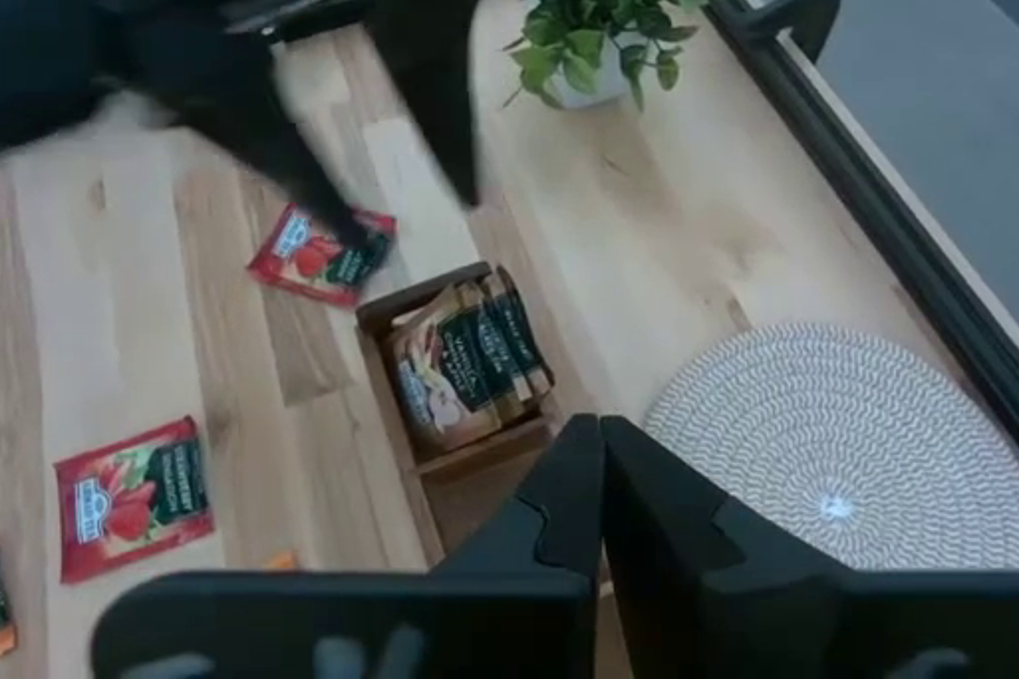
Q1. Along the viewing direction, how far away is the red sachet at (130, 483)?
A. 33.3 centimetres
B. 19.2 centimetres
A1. A

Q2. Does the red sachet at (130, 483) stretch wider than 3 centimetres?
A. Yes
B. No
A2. A

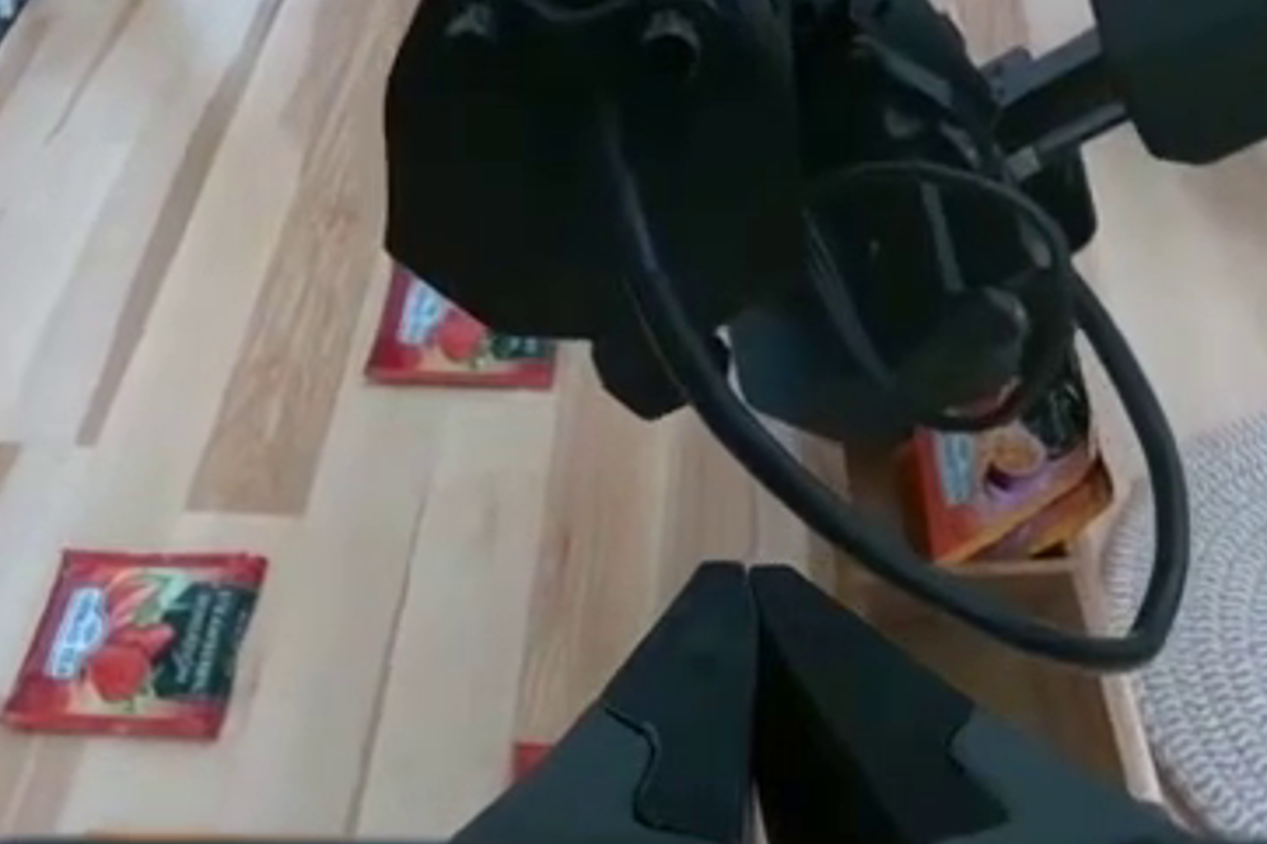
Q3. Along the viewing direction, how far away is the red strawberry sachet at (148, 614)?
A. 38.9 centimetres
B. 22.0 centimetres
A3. A

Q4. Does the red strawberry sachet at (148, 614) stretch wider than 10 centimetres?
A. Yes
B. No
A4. B

